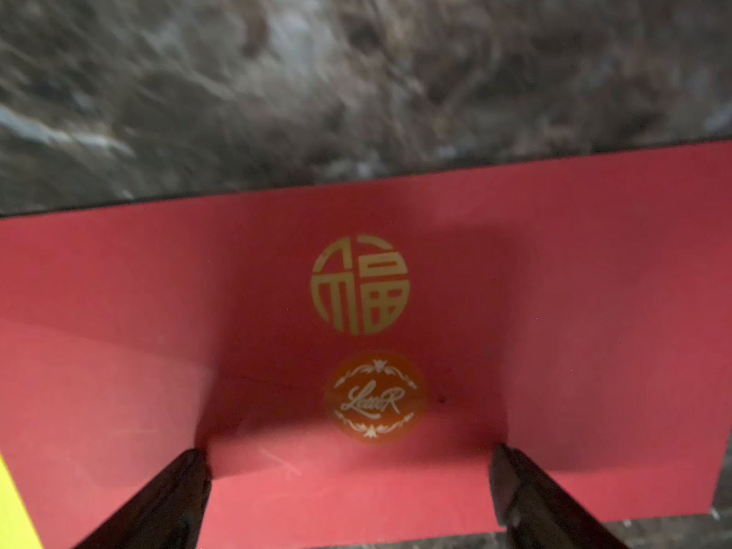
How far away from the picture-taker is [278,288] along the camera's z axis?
0.264ft

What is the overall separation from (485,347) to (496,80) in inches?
2.46

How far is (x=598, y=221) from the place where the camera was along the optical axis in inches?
3.29

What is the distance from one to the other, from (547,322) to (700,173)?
0.049m

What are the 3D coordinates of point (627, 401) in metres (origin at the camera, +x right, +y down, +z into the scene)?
(0.078, 0.035, 0.097)

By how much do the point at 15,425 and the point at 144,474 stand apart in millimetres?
38

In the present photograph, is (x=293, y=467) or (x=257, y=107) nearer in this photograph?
(x=257, y=107)

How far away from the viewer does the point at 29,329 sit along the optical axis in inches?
3.03

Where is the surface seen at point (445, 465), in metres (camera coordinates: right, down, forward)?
(0.024, 0.056, 0.097)

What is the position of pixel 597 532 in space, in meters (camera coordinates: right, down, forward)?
(0.046, 0.048, 0.063)

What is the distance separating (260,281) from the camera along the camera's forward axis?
0.261 ft

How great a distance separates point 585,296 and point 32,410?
0.157m

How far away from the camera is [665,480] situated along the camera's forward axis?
106 millimetres

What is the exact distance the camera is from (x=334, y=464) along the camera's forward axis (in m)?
0.094

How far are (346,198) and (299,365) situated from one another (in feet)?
0.145

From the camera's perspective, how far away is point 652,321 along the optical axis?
0.092 metres

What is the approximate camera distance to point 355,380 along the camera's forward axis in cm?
8.8

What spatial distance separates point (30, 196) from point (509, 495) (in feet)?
0.461

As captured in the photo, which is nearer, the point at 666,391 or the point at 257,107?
the point at 257,107

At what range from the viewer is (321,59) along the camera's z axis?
7.0 cm
